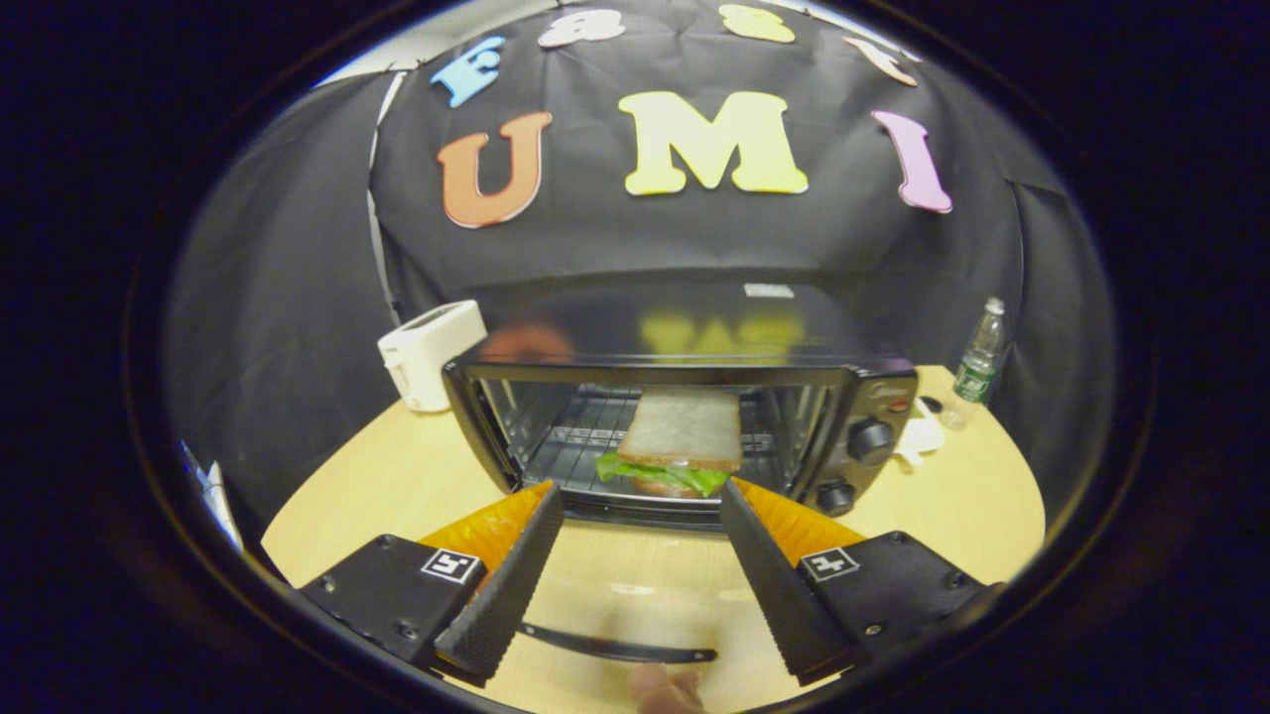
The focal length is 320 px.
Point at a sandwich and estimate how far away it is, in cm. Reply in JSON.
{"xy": [677, 454], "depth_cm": 27.8}
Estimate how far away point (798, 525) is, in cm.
9.7
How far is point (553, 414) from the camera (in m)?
0.355
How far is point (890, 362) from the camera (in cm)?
16.1
